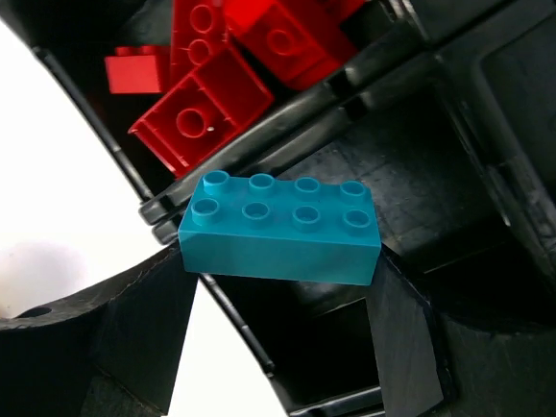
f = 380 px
Distance of the long brick located at 278,222 from the lens? Report lengths in m.
0.124
What distance is there between the long brick located at 278,222 and the spot at 314,10? Report lengths in m.
0.098
Estimate depth: the spot at 552,12. Report lengths in m.
0.095
How far from the camera would you say the spot at 314,10 is? Report lengths in m.
0.159
What depth does the camera see the spot at 203,186 at? Report lengths in m.
0.137
